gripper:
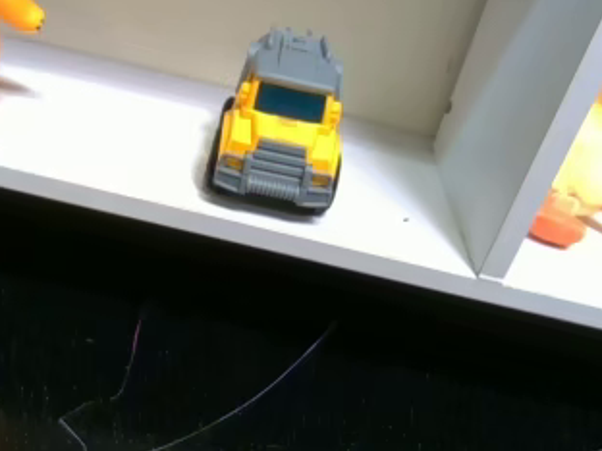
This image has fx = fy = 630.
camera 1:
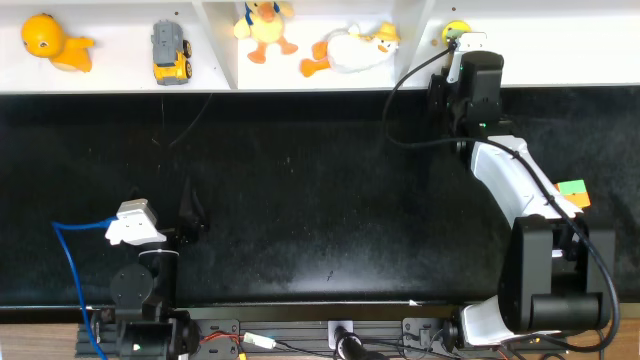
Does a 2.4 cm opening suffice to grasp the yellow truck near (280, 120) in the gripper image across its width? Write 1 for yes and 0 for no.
0

